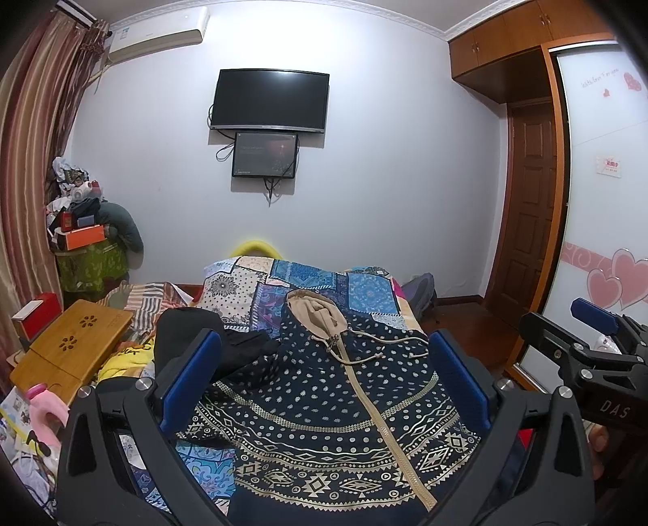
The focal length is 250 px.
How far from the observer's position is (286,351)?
19.29 inches

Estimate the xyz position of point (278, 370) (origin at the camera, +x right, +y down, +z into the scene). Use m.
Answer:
(-0.096, 0.226, 0.470)

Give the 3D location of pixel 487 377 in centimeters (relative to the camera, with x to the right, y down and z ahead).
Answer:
(6.2, 4.4, 7.2)

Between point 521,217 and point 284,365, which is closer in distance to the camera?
point 284,365

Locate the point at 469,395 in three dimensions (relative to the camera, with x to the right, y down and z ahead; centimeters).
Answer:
(5.4, 5.1, 7.2)

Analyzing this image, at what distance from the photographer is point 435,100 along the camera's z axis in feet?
5.04

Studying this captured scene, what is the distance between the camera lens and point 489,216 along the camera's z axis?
6.419 ft

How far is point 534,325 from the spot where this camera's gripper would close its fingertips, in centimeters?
12.7

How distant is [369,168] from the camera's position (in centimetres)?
161.4

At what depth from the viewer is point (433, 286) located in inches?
64.44

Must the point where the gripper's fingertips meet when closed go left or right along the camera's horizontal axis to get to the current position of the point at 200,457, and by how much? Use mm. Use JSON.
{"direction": "left", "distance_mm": 211}

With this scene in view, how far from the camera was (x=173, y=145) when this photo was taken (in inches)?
50.98

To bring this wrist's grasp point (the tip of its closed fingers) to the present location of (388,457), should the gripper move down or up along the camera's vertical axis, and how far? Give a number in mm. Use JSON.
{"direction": "down", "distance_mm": 220}

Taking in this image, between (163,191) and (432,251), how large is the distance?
6.848 feet

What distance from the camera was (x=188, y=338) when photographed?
1.577 feet

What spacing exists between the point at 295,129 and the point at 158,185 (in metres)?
0.99

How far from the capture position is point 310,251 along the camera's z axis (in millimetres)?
1715

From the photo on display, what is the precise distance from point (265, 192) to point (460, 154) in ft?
5.21

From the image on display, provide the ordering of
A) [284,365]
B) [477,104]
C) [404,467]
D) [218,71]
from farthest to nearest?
1. [477,104]
2. [218,71]
3. [284,365]
4. [404,467]

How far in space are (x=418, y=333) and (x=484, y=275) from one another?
209.2 centimetres

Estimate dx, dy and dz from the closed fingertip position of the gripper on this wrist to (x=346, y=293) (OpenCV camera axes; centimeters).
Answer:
(8.0, 8.6, 77.5)

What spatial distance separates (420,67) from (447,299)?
6.768ft

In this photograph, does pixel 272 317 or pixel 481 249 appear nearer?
pixel 272 317

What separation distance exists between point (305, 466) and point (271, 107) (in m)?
1.65

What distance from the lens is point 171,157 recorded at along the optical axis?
1.31 m

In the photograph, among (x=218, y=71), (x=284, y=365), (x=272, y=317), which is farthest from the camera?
(x=218, y=71)

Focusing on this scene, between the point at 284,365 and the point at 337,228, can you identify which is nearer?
the point at 284,365
